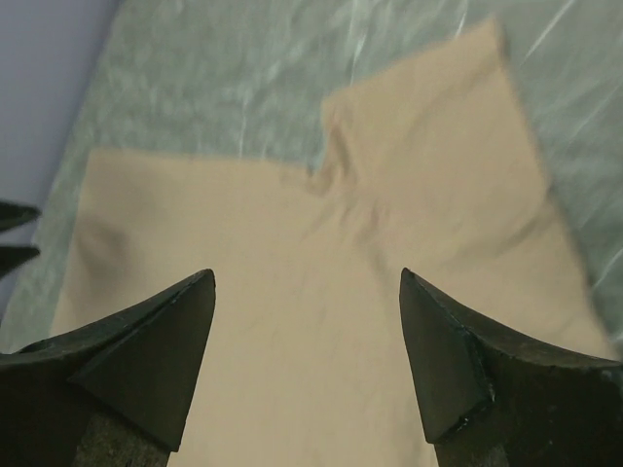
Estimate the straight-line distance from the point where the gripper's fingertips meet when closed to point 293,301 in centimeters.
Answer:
26.1

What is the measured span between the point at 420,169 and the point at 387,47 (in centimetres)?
14.6

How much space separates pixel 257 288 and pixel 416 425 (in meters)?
0.21

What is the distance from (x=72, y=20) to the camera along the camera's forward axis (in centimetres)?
60.9

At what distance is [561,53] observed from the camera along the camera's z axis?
335 millimetres

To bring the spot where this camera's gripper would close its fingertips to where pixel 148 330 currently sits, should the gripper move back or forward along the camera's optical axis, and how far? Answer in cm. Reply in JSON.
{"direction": "back", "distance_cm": 5.7}

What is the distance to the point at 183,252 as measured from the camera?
18.93 inches

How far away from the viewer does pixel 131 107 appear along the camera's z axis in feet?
1.90

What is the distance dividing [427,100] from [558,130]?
12.0cm

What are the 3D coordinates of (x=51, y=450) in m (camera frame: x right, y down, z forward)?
(-0.045, 0.037, 0.064)

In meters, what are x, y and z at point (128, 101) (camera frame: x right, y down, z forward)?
(-0.293, -0.200, 0.583)

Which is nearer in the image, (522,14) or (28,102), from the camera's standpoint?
(522,14)

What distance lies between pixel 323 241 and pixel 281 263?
0.176 feet

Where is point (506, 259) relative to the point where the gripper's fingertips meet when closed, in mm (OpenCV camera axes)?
(165, 5, 175)

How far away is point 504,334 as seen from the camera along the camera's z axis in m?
0.09

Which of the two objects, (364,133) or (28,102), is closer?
(364,133)

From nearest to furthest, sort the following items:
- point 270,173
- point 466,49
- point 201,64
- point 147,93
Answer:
1. point 466,49
2. point 270,173
3. point 201,64
4. point 147,93

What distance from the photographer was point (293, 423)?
379mm

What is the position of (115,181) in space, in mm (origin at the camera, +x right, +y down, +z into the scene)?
(-302, -74, 563)

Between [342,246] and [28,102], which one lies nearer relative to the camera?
[342,246]

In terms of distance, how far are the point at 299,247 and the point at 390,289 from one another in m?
0.11

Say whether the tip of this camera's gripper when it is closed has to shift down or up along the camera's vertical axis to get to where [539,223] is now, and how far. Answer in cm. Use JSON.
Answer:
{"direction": "up", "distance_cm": 2.5}

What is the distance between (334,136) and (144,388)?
1.186 feet

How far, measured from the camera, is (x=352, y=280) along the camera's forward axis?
1.246 ft

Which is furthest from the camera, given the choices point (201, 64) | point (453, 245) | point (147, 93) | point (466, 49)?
point (147, 93)

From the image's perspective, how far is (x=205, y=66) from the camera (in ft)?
1.72

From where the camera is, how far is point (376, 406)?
348mm
